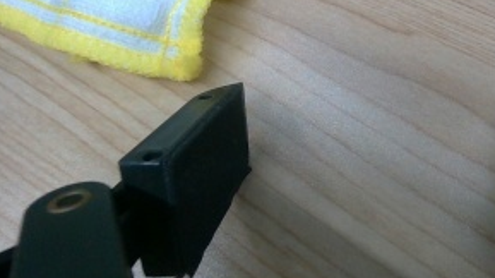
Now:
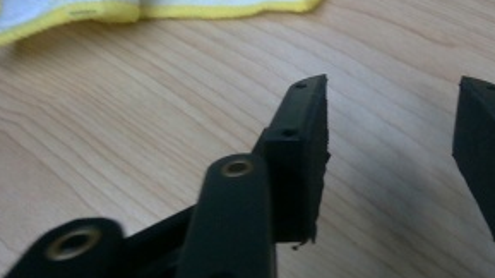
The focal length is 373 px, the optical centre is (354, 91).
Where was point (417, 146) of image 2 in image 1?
[363, 164]
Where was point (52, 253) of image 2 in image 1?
on the gripper
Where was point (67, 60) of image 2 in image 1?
out of view
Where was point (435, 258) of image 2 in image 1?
out of view
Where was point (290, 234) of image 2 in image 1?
on the gripper
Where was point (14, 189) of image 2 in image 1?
out of view
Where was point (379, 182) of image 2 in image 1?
[314, 213]
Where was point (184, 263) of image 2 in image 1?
on the gripper
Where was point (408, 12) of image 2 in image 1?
out of view
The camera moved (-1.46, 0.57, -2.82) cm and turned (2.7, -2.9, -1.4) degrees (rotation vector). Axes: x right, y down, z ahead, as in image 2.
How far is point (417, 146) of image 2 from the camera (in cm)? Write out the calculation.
Match in image 1: (363, 164)
Lens distortion: small
Corrected for the turn = (363, 164) rotated by (-2.7, 2.9, 1.4) degrees = (380, 183)
Shift in x = 380 − 417 = -37 px
Pixels from centre = 380 − 354 = 26 px
Depth = (focal length × move right − pixels from centre × move ahead) / shift = (373 × (-1.46) − 26 × (-2.82)) / (-37) = (-544.58 − (-73.32)) / (-37) = -471.26 / (-37) = 12.7 cm
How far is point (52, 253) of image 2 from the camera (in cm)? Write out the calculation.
Match in image 1: it moves with the camera, so can't triangulate
Estimated depth ≈ 5.2 cm
